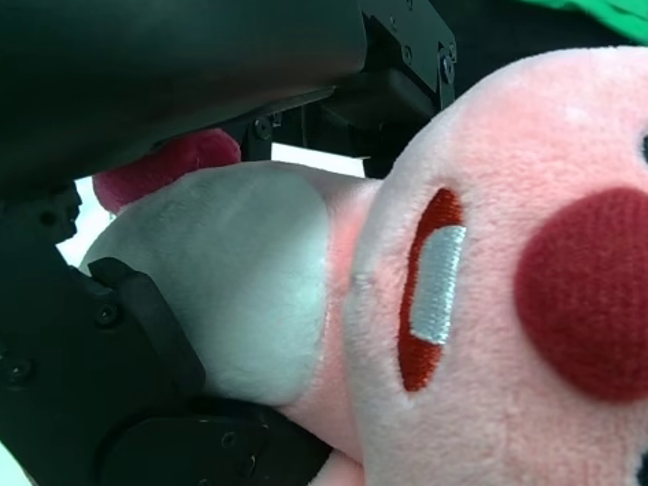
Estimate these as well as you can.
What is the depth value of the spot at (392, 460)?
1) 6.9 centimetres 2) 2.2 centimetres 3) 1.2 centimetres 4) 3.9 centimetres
1) 6.9 centimetres
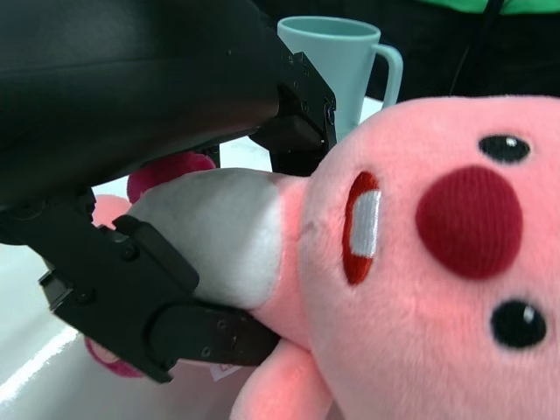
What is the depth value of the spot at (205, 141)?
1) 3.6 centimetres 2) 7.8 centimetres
2) 7.8 centimetres
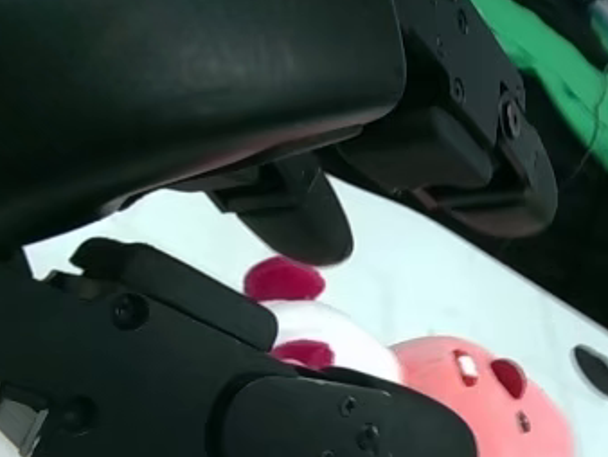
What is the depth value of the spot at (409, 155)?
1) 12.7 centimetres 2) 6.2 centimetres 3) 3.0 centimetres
1) 12.7 centimetres
